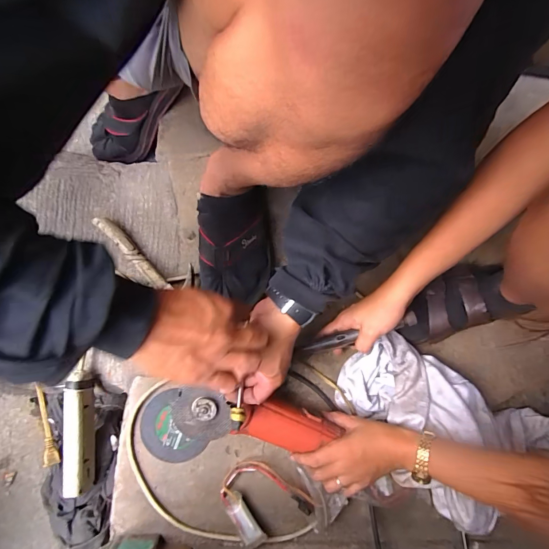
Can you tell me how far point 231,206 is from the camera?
1.765 feet

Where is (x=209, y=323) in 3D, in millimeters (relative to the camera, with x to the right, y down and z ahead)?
(-58, 45, 302)

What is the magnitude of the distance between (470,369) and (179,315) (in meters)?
0.530

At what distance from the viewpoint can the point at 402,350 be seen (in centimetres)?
54.4

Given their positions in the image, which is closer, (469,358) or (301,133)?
(301,133)

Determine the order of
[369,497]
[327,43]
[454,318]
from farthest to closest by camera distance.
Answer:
[454,318] > [369,497] > [327,43]

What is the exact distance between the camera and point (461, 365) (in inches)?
23.53

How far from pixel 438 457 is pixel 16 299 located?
18.43 inches

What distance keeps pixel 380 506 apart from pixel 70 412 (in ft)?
1.540

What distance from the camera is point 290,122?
0.225m

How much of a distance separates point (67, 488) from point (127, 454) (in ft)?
0.323

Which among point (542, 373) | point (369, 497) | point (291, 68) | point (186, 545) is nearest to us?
point (291, 68)

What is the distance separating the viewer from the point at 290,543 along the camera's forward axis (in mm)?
464

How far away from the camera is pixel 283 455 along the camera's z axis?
50.3 cm

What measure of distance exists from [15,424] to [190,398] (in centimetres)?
35.4

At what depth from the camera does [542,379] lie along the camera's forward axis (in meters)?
0.620

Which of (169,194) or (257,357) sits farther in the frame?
(169,194)

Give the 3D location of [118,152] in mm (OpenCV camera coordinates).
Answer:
(-291, -220, 662)

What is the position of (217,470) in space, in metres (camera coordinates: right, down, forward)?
(-0.085, 0.294, 0.487)

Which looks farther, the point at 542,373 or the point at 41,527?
the point at 542,373

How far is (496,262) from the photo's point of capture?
644 mm

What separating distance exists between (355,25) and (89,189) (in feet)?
1.903

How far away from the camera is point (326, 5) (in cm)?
15.6
